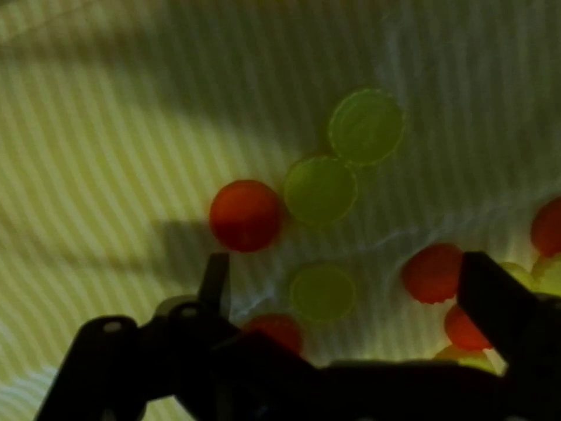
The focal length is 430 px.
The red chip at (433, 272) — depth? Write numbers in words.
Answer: Twenty centimetres
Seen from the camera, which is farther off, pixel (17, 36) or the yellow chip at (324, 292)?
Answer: The yellow chip at (324, 292)
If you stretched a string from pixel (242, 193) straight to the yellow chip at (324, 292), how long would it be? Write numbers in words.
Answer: Six centimetres
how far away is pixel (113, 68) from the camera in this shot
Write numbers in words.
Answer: Sixteen centimetres
